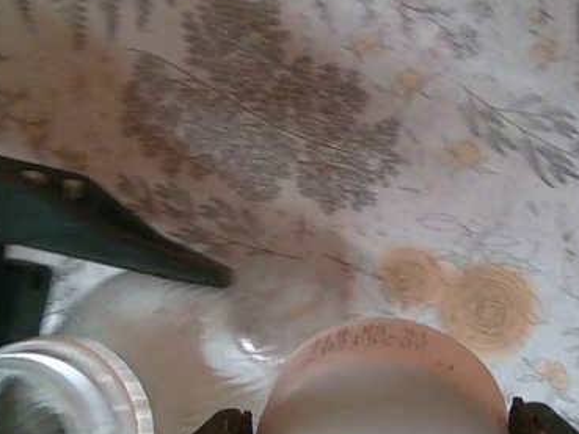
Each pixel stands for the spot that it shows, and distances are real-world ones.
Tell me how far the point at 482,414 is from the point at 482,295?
205 millimetres

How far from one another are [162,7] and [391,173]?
0.507ft

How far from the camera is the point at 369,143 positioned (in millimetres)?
308

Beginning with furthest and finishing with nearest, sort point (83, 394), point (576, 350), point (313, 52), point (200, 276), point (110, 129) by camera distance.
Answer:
point (110, 129) → point (313, 52) → point (576, 350) → point (200, 276) → point (83, 394)

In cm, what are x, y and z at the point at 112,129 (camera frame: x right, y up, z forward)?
(-9.4, 4.7, 34.5)

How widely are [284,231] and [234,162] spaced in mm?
45

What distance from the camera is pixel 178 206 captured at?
0.332m

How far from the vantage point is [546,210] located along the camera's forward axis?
11.16 inches

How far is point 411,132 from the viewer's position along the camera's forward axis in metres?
0.303

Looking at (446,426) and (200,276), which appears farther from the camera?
(200,276)

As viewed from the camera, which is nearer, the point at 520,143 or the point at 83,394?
the point at 83,394

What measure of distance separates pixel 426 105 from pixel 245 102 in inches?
3.70

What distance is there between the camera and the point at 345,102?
31.3 cm

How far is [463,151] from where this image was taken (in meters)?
0.296

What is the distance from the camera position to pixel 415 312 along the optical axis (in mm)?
297

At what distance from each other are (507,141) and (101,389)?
0.754ft

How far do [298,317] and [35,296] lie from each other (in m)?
0.130

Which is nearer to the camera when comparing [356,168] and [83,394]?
[83,394]

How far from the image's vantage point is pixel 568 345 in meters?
0.277

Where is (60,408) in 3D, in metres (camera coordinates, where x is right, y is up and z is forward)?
(-0.045, -0.038, 0.127)

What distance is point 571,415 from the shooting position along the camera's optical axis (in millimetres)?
274

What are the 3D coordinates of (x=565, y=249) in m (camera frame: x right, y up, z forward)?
(0.133, -0.016, 0.280)

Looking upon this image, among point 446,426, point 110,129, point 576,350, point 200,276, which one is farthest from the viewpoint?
point 110,129
